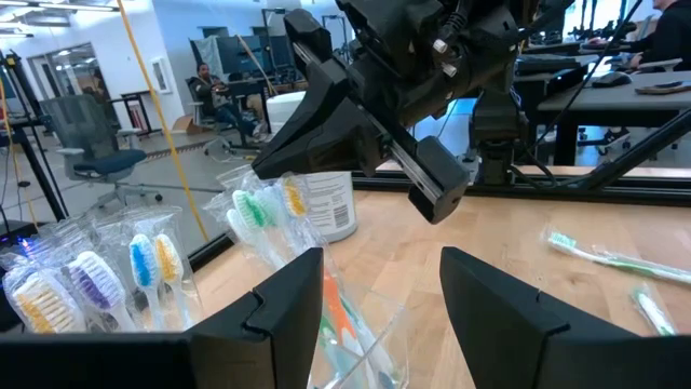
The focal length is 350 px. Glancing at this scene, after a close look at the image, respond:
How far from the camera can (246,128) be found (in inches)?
186.96

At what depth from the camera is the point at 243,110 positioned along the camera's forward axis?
4.760 m

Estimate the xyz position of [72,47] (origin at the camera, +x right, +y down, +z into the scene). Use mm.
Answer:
(-3976, -2176, 4994)

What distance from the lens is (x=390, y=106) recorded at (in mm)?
222

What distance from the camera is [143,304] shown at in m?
0.191

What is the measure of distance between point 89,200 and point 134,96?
2604 millimetres

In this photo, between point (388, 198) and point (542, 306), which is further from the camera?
point (388, 198)

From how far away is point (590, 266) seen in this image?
0.393 metres

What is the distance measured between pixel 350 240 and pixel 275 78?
4.592 metres

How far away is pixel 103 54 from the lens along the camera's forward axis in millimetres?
5125

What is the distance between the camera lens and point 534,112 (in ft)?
3.236

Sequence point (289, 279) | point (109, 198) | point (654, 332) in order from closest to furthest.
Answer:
point (289, 279)
point (654, 332)
point (109, 198)

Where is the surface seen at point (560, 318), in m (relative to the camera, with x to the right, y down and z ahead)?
(0.039, 0.022, 0.063)

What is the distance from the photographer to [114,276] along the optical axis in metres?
0.177

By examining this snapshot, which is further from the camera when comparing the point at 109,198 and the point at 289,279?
the point at 109,198

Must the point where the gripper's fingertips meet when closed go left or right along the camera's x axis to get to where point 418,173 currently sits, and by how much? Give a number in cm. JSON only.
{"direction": "right", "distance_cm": 3.1}

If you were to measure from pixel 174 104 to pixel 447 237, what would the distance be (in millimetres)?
5867

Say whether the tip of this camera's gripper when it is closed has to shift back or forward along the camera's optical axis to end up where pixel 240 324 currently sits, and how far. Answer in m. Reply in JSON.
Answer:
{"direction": "back", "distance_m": 0.049}

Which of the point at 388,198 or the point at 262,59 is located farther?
the point at 262,59

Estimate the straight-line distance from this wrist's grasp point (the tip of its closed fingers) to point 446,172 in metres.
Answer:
0.095

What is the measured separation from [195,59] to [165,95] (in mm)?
744

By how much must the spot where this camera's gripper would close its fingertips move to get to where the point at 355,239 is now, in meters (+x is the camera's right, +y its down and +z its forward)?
(0.001, 0.043, 0.416)

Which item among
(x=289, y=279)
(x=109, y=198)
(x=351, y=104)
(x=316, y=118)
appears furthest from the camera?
(x=109, y=198)

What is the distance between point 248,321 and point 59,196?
356.2 cm

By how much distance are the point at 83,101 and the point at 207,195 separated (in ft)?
4.464

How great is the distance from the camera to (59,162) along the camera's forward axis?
3183 millimetres

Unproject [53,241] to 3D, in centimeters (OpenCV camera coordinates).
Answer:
(-13.6, 2.0, 15.9)
